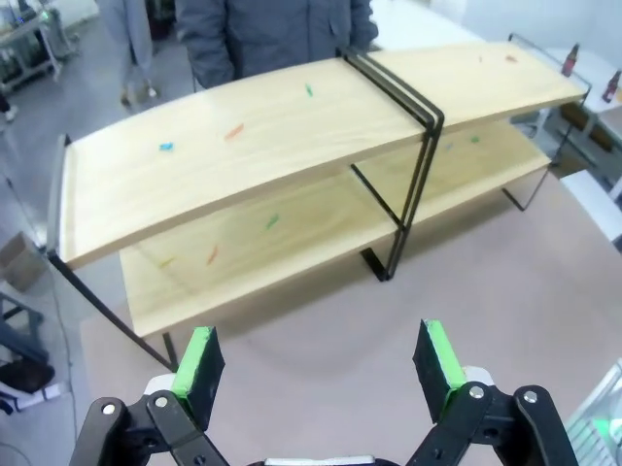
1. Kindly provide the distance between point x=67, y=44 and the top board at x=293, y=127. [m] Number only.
4.033
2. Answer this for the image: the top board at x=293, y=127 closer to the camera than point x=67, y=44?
yes
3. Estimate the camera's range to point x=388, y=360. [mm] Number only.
556
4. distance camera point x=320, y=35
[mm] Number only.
765
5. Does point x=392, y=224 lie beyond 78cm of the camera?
no
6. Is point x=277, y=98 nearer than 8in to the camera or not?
no
